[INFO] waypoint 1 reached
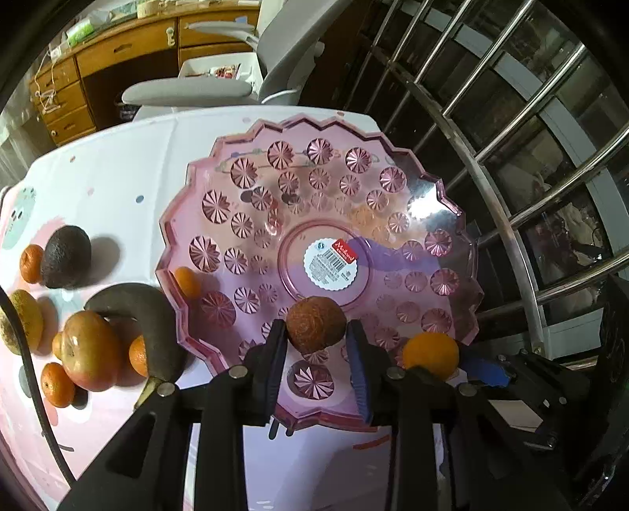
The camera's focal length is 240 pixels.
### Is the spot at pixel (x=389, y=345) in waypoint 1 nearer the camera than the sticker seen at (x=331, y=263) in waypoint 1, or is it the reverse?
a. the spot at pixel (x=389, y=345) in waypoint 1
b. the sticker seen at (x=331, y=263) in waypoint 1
a

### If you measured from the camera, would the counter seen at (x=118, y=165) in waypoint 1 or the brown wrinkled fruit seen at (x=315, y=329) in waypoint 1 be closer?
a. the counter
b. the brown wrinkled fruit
b

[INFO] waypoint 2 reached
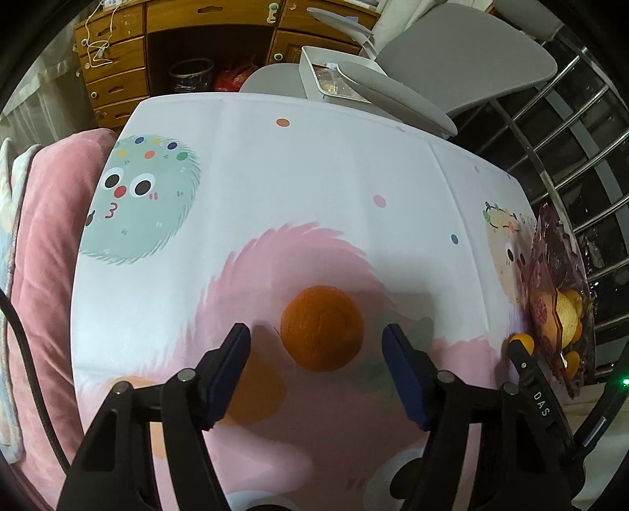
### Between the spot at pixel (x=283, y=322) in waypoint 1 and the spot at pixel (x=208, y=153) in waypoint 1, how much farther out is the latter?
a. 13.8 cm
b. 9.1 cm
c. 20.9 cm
a

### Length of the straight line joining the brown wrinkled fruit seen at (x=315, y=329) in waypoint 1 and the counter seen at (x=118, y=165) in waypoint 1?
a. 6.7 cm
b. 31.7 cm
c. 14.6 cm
b

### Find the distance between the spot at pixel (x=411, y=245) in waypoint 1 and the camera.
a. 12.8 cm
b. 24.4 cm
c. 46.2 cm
b

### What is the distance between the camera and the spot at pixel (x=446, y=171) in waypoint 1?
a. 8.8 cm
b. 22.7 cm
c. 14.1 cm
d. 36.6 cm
d

